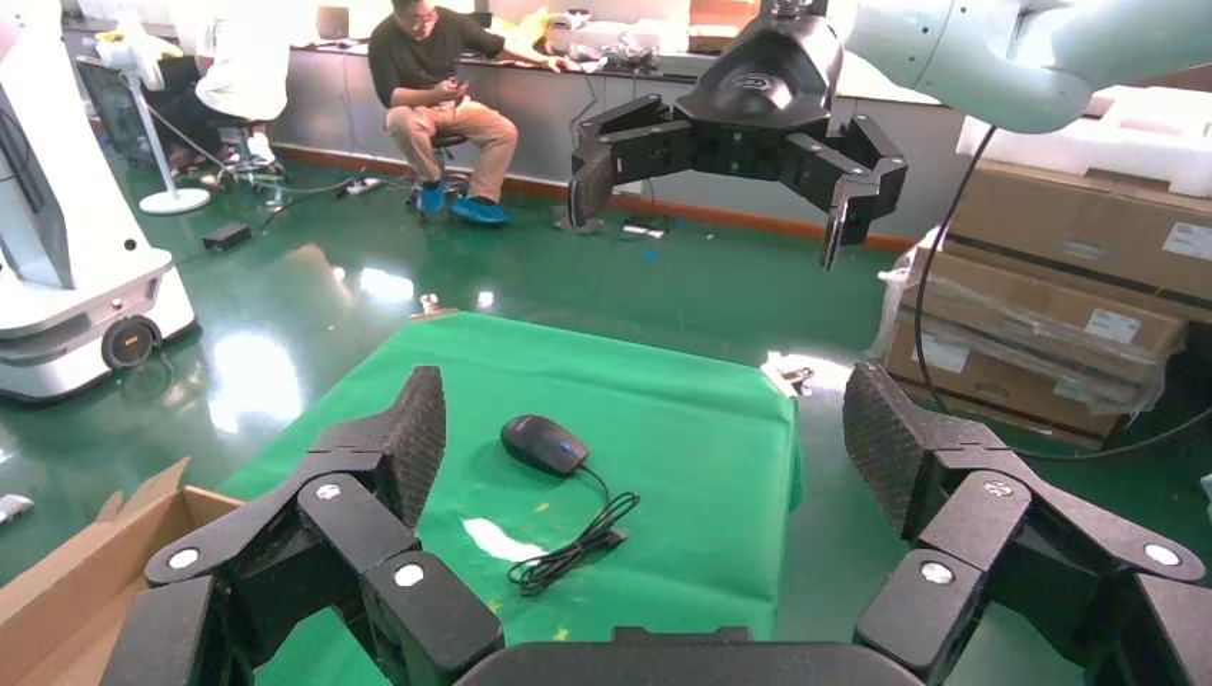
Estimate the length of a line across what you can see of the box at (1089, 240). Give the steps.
True size ≈ 29.6 cm
Edges: (1076, 289), (1107, 177)
Size in the image = √((1107 - 1076)² + (289 - 177)²) = 116 px
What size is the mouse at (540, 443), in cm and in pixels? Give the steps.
True size ≈ 9.7 cm
Edges: (505, 425), (580, 463)
Size in the image = √((580 - 505)² + (463 - 425)²) = 84 px
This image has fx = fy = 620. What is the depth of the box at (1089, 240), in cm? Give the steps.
Depth = focal length × true size / size in the image = 620 × 29.6 / 116 = 158.2 cm
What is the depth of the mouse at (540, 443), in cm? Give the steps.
Depth = focal length × true size / size in the image = 620 × 9.7 / 84 = 71.6 cm
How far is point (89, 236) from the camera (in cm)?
186.4
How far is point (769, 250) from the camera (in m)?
3.04
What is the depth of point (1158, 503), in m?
1.69
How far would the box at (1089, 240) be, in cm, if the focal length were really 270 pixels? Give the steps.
Depth = focal length × true size / size in the image = 270 × 29.6 / 116 = 68.9 cm
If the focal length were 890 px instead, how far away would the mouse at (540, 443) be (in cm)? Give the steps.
Depth = focal length × true size / size in the image = 890 × 9.7 / 84 = 102.8 cm
